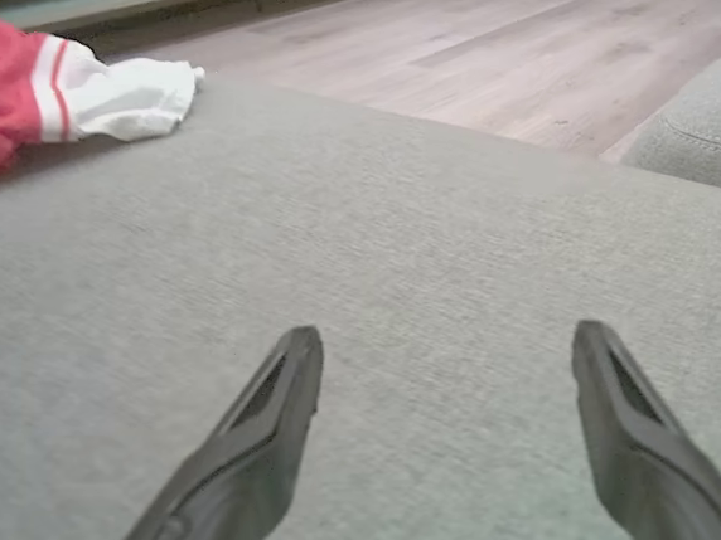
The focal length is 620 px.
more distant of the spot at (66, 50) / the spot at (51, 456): the spot at (66, 50)
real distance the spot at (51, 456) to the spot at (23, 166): 235 mm
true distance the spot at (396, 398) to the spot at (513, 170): 182 mm
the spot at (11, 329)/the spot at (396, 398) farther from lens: the spot at (11, 329)
